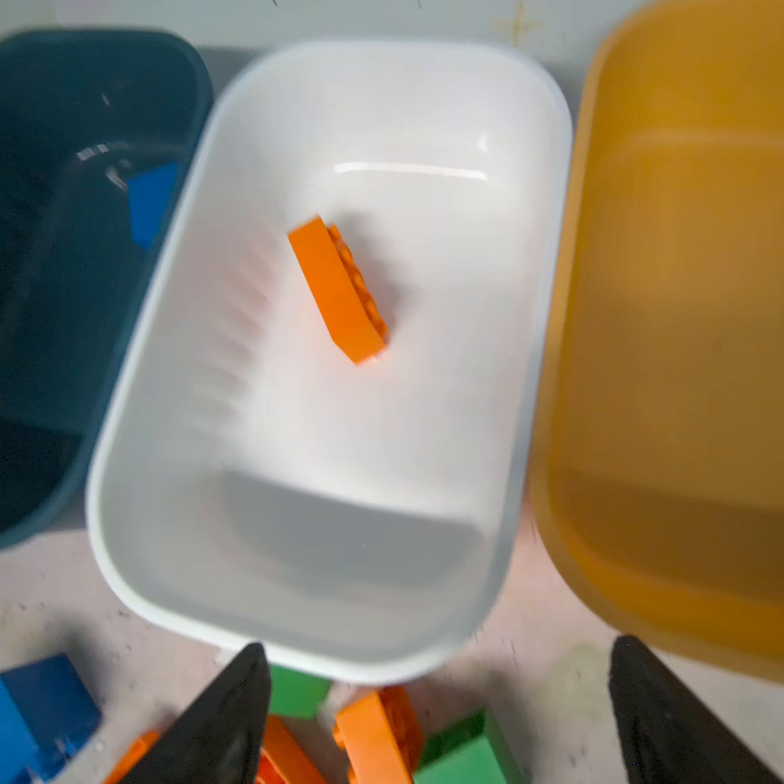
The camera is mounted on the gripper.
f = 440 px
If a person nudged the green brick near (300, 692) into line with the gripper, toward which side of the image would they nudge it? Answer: right
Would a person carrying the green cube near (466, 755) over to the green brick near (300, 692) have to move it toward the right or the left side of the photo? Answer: left
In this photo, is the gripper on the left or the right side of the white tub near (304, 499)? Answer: right
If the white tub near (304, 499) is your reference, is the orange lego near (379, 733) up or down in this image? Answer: down
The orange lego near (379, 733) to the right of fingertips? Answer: No.
